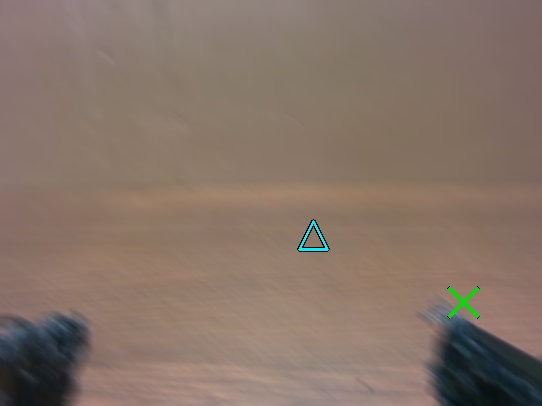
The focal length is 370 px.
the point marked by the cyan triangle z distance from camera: 19.2 inches
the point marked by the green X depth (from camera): 14.3 inches
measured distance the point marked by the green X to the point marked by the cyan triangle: 7.6 inches
